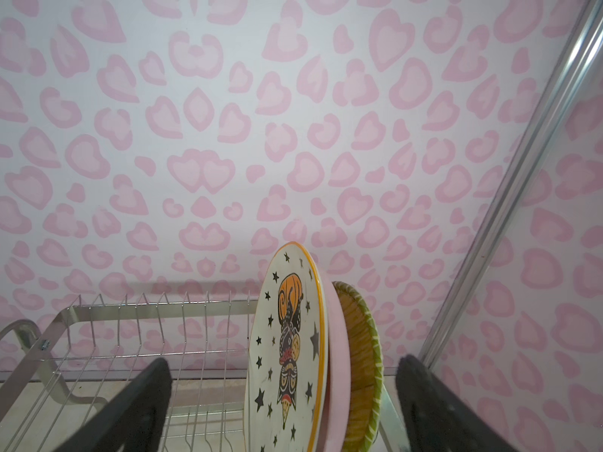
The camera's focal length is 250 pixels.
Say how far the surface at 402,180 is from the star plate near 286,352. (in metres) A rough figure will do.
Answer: 0.40
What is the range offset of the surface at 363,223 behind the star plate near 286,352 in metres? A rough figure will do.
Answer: 0.31
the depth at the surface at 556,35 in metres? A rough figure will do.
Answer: 0.44
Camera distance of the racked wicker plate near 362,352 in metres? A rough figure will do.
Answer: 0.25
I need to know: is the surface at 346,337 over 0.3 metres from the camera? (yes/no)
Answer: no
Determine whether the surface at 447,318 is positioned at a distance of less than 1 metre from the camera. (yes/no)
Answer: yes
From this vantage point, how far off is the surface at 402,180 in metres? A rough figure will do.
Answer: 0.52
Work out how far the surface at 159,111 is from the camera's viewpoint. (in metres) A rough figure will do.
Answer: 0.41
